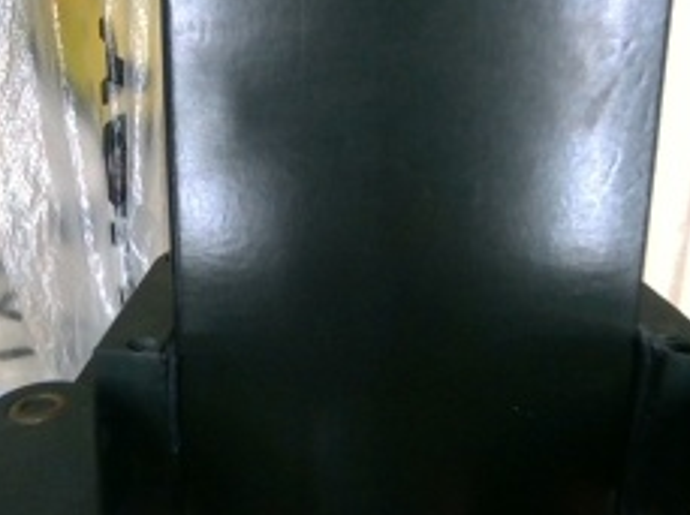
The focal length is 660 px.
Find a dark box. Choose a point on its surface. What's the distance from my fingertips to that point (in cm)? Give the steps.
Where the fingertips would meet: at (375, 299), depth ≈ 11.2 cm
Dark box: at (426, 161), depth ≈ 7.2 cm
Ahead = object depth − fingertip depth = 7.2 − 11.2 = -4.0 cm
Right of the fingertips ≈ 0.2 cm
Down from the fingertips ≈ -1.8 cm
Distance = √(ahead² + right² + down²) = √((-4.0)² + 0.2² + (-1.8)²) = 4.4 cm
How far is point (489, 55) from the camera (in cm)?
6.9
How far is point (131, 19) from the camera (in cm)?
16.6
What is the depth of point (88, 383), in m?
0.074
